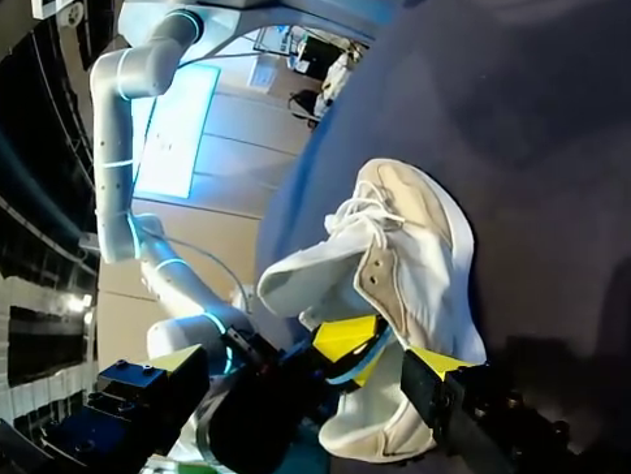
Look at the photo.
depth of the point at <474, 125>
Answer in cm.
21.8cm
depth of the shoe near <406, 272>
Answer in cm.
17.7cm
depth of the point at <305, 99>
Answer in cm.
258.9cm
depth of the point at <336, 59>
Answer in cm.
225.0cm
depth of the point at <444, 207>
Answer in cm.
20.7cm
depth of the point at <204, 275>
Answer in cm.
203.1cm
